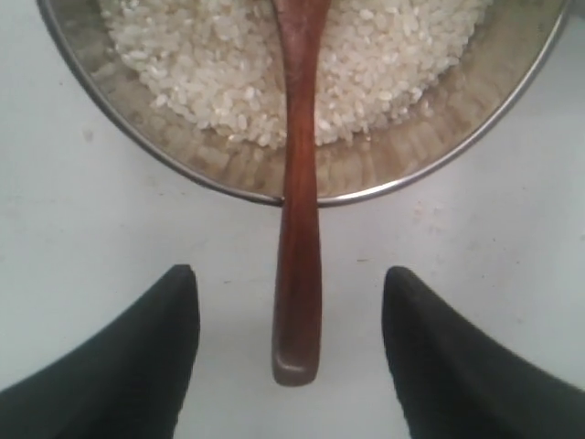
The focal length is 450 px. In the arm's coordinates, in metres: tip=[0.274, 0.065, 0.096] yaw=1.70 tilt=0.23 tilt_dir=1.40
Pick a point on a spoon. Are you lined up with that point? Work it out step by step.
Spoon: pixel (301, 230)
Where the gripper would land: (241, 181)
Error right in the picture ≈ 0.008 m
Error up in the picture ≈ 0.016 m (as if seen from straight overhead; perspective puts the point's pixel below the landing spot)
Picture right, in the arm's axes = (cos(yaw), sin(yaw)) = (cos(1.70), sin(1.70)) = (-0.129, 0.992)
Picture up, in the arm's axes = (-sin(yaw), cos(yaw)) = (-0.992, -0.129)
Move = error right × picture right + error up × picture up = 0.008 × (-0.129, 0.992) + 0.016 × (-0.992, -0.129) = (-0.017, 0.006) m
Goal = tip + move = (0.274, 0.065) + (-0.017, 0.006) = (0.257, 0.071) m
Distance to move = √((-0.017)² + 0.006²) = 0.018 m
Lined up (within 0.02 m)? 0.018 < 0.02, so yes
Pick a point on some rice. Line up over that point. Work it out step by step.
Rice: pixel (202, 74)
Where the gripper would land: (241, 181)
Error right in the picture ≈ -0.017 m
Error up in the picture ≈ 0.056 m
Picture right, in the arm's axes = (cos(yaw), sin(yaw)) = (cos(1.70), sin(1.70)) = (-0.129, 0.992)
Picture up, in the arm's axes = (-sin(yaw), cos(yaw)) = (-0.992, -0.129)
Move = error right × picture right + error up × picture up = -0.017 × (-0.129, 0.992) + 0.056 × (-0.992, -0.129) = (-0.053, -0.024) m
Goal = tip + move = (0.274, 0.065) + (-0.053, -0.024) = (0.221, 0.041) m
Distance to move = √((-0.053)² + (-0.024)²) = 0.058 m
Lined up before moving (within 0.02 m)? 0.058 ≥ 0.02, so no
